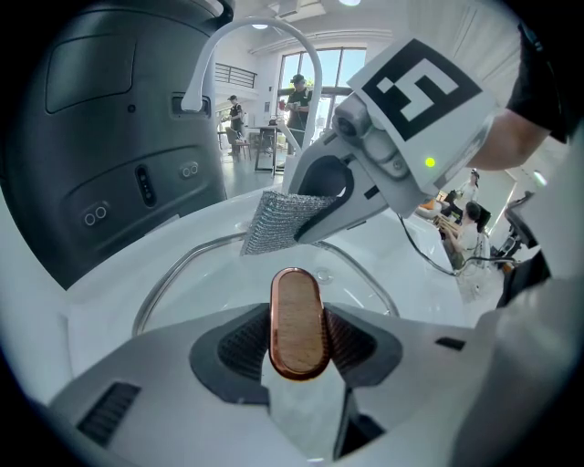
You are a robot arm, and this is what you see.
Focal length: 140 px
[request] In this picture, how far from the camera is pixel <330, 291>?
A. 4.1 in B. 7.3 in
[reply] B
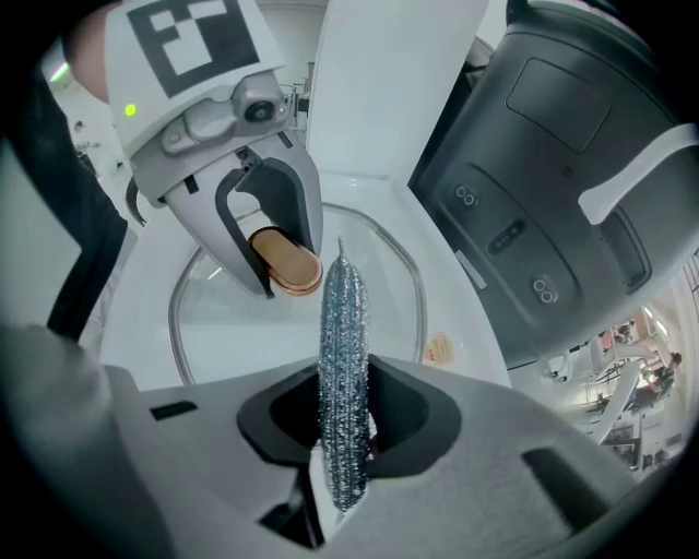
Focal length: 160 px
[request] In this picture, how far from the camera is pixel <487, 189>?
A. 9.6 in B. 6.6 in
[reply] A
